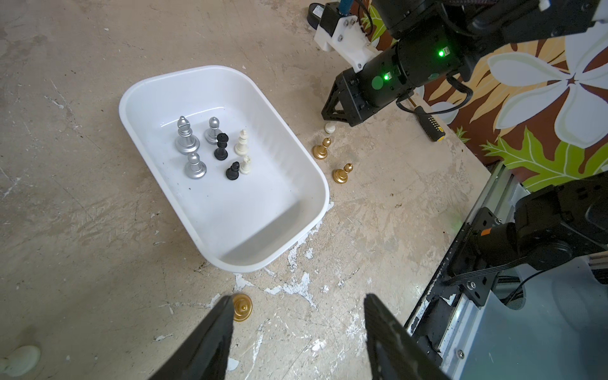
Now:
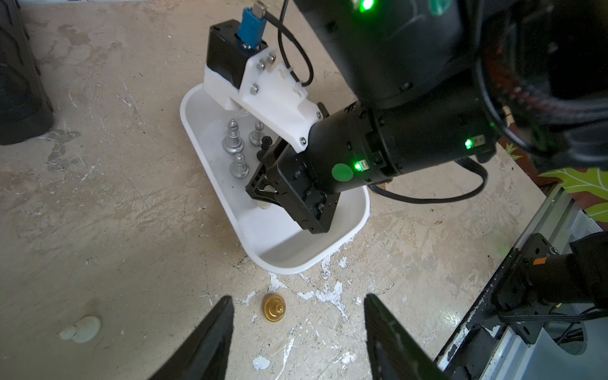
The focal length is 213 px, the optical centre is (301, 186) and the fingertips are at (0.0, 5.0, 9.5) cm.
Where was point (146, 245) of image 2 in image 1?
[92, 260]
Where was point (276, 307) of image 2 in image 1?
[240, 306]
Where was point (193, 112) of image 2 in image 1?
[136, 111]
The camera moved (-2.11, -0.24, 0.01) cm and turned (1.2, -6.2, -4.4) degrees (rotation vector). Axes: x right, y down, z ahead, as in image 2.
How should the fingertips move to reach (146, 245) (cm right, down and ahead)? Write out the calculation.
In image 1: (92, 260)
Lens distortion: small
Without the rotation = (92, 260) rotated by (-1.2, 6.2, 4.4) degrees = (127, 244)
Disparity in x = 127 - 146 = -19 px
Pixels from centre = 127 - 301 = -174 px
Depth = (focal length × move right - pixels from centre × move ahead) / disparity = (213 × (-2.11) - (-174) × 0.01) / (-19) = (-449.43 - (-1.74)) / (-19) = -447.69 / (-19) = 23.6 cm
Right of the camera ≈ -17.2 cm
Down from the camera ≈ 6.1 cm
From the fingertips = (right, down, depth) - fingertips = (-17.2, 6.1, 23.6) - (0.0, 5.0, 9.5) = (-17.2, 1.1, 14.1) cm
Is that point where the fingertips would close? no
